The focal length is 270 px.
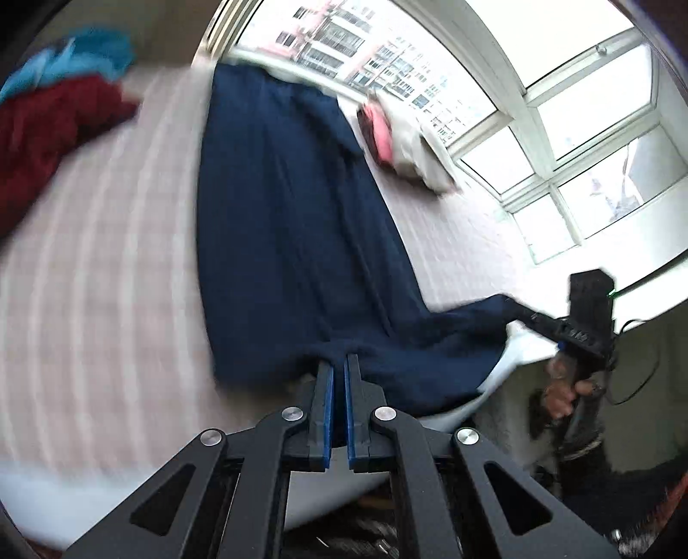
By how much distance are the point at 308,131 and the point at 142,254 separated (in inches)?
12.80

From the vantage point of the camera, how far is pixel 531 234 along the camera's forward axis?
1.267 m

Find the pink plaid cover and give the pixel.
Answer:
(99, 267)

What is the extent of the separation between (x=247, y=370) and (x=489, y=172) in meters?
1.448

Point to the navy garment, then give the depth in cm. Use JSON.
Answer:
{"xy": [275, 224], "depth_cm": 28.1}

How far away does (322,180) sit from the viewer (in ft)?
1.158

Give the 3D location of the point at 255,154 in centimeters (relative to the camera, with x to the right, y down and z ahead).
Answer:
(-11.1, -17.4, 29.4)

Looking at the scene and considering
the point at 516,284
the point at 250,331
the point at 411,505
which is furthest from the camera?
the point at 516,284

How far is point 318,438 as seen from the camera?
72 millimetres

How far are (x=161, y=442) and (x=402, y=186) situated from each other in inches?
23.16

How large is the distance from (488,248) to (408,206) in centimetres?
42.5

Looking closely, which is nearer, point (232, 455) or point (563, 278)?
point (232, 455)

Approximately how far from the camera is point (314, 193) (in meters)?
0.334

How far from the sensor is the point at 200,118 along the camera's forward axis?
0.268 meters

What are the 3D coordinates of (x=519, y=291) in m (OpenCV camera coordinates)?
(0.691, 0.007, 0.859)

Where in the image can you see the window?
[578,139]

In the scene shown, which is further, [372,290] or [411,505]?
[372,290]

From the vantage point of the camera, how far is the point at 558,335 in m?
0.240

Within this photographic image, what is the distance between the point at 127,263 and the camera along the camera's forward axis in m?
0.174

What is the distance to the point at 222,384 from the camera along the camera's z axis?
0.633 ft
